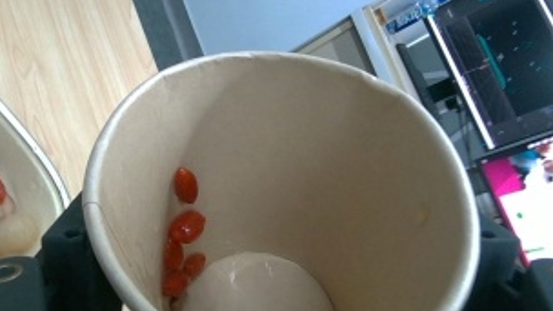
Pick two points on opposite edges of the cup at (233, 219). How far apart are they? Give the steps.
Real span ≈ 7.1 cm
Edge pixels: (84, 219), (477, 219)
Apparent span = 477 - 84 = 393 px
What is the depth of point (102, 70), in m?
0.431
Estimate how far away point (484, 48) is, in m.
1.553
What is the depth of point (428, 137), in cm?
8.5
